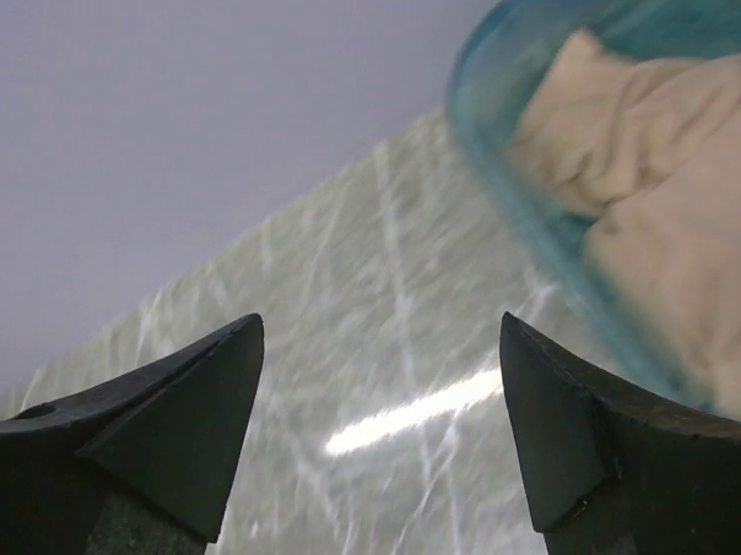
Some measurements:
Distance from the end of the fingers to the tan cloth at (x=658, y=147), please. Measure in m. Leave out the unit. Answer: 0.252
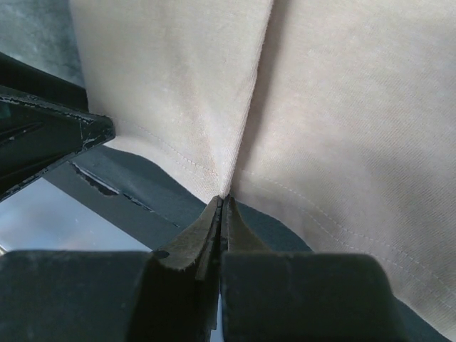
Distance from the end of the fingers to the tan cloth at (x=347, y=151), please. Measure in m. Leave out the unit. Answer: 0.068
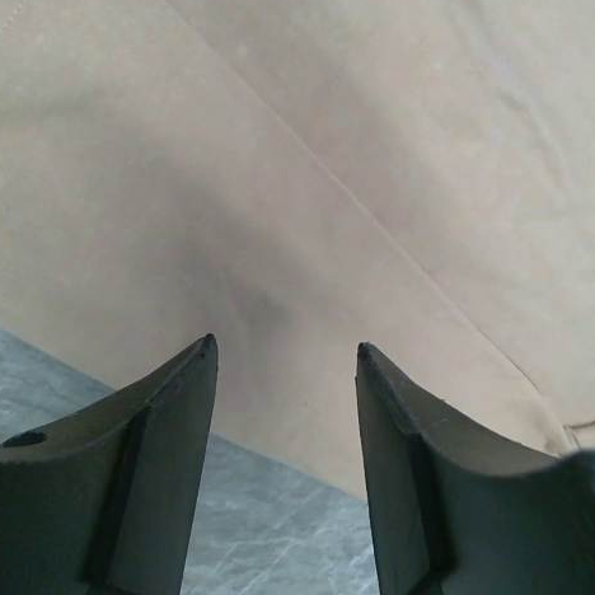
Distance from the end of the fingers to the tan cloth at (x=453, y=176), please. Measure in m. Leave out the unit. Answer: 0.147
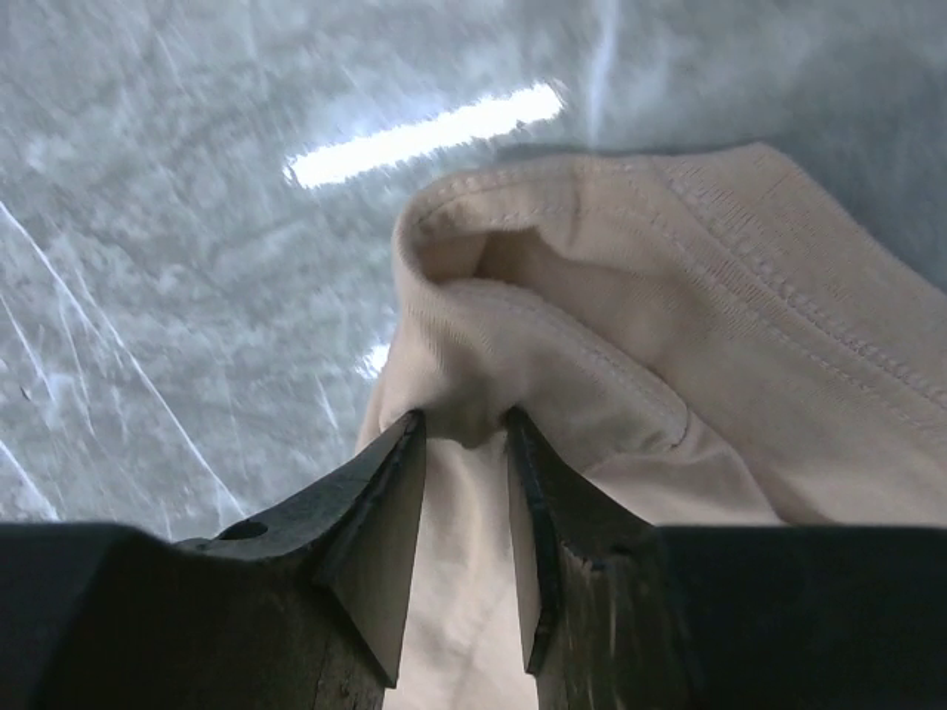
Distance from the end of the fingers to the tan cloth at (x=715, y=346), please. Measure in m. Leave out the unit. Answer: 0.063
